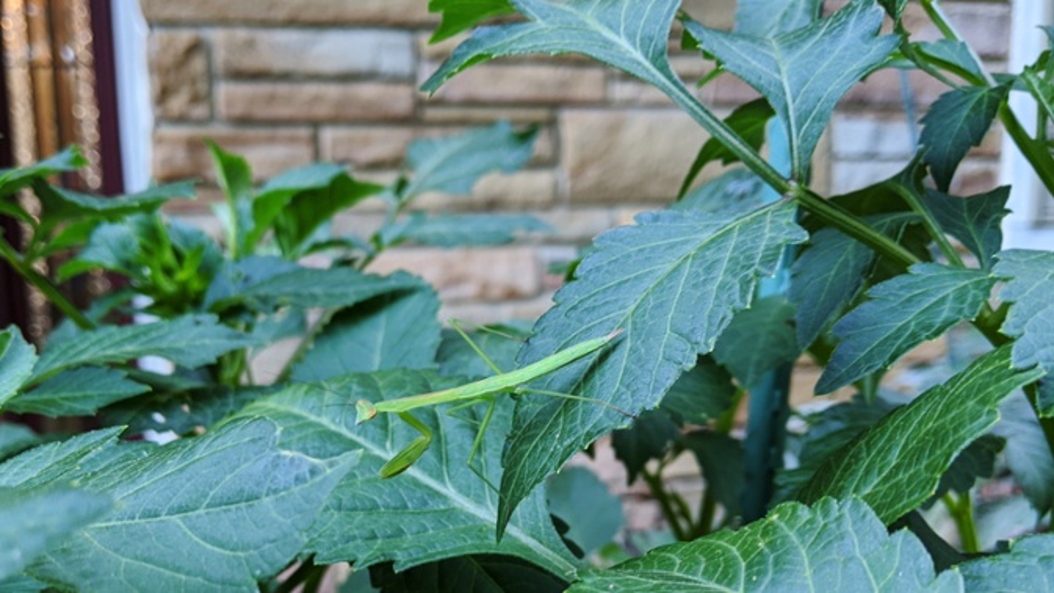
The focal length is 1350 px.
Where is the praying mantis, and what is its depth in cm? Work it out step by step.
Position in the image: (472, 396)
Endpoints: (356, 421), (619, 334)
Size in the image = sqrt((619 - 356)**2 + (421 - 334)**2) = 277 px
Actual size ~ 8.2 cm
Depth = focal length * actual size / size in the image = 1350 * 8.2 / 277 = 40.0 cm
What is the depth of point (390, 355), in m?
0.523
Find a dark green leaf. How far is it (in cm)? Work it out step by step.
Position in the image: (414, 495)
Endpoints: (260, 401), (573, 570)
Size in the image = sqrt((573 - 260)**2 + (570 - 401)**2) = 356 px
Actual size ~ 10.7 cm
Depth = focal length * actual size / size in the image = 1350 * 10.7 / 356 = 40.6 cm
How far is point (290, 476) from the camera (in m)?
0.320
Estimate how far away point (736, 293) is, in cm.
35.4
